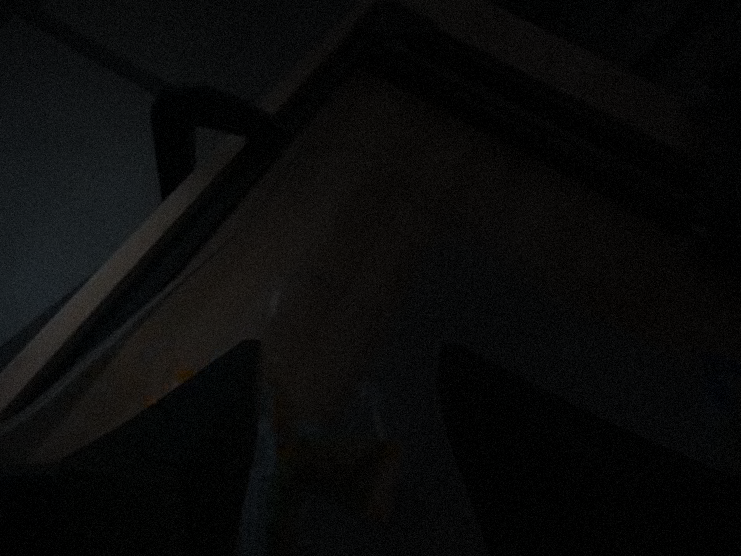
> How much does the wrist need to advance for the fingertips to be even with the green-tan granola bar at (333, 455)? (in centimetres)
About 11.9 cm.
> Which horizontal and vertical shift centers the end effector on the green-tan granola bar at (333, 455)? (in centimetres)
0.0 cm left, then 11.9 cm down.
